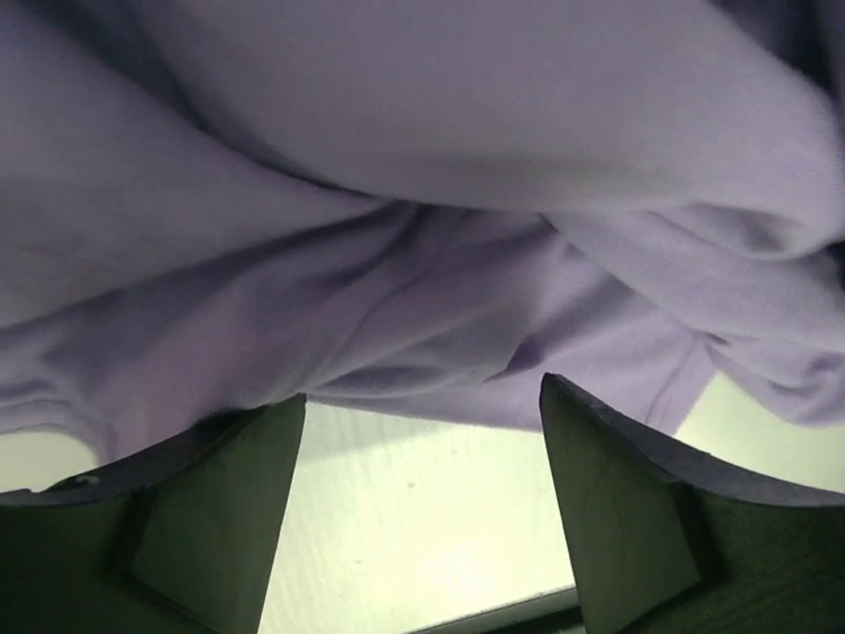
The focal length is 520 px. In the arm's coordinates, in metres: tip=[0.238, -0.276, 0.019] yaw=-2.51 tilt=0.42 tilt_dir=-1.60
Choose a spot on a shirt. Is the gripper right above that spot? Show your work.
Shirt: pixel (423, 198)
Spot straight below the gripper: (419, 383)
Error right in the picture ~ 0.002 m
Error up in the picture ~ 0.054 m
Picture right, in the arm's axes = (cos(yaw), sin(yaw)) = (cos(-2.51), sin(-2.51)) = (-0.807, -0.590)
Picture up, in the arm's axes = (-sin(yaw), cos(yaw)) = (0.590, -0.807)
Move = error right * picture right + error up * picture up = 0.002 * (-0.807, -0.590) + 0.054 * (0.590, -0.807) = (0.030, -0.045) m
Target = tip + move = (0.238, -0.276) + (0.030, -0.045) = (0.268, -0.321) m
Distance to move = sqrt(0.030**2 + (-0.045)**2) = 0.054 m
Lined up (within 0.02 m)? 0.054 >= 0.02, so no
